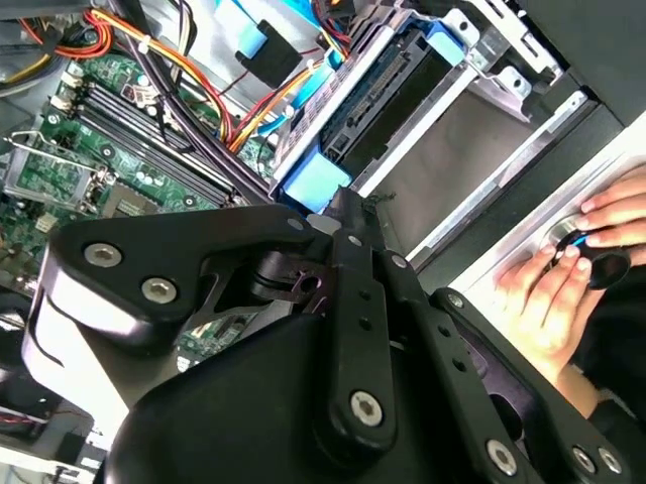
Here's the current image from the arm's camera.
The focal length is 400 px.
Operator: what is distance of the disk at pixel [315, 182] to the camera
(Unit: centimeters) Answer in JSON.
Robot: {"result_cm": 19.6}
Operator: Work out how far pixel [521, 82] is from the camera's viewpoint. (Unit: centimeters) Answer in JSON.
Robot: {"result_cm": 17.4}
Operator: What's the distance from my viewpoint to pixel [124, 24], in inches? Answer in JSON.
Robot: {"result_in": 8.0}
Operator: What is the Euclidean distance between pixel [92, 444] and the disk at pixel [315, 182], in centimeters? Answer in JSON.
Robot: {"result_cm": 28.3}
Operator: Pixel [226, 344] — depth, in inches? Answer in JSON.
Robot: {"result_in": 17.4}
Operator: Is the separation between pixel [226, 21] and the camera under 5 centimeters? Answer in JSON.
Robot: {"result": false}
